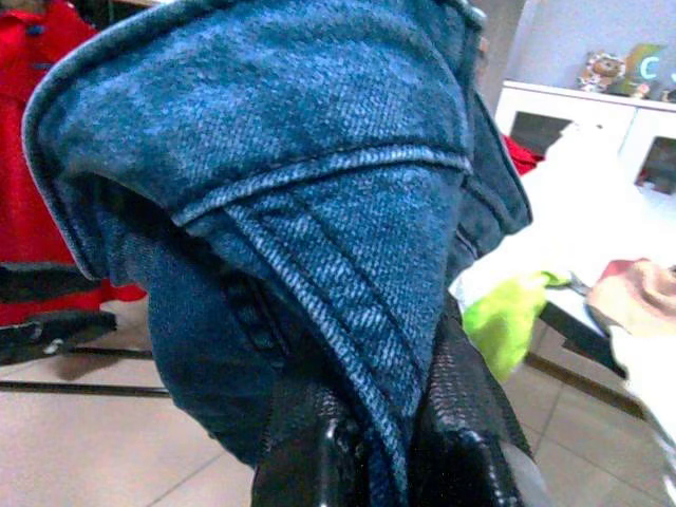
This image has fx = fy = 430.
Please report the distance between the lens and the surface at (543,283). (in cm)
Looks like 29.9cm.
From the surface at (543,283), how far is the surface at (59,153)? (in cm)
Around 30.0cm.
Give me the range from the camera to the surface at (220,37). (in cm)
6.7cm from the camera.
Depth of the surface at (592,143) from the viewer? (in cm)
Roughly 58.9cm.
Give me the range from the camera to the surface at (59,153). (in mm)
It's 87mm away.
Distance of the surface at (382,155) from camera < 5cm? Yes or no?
no
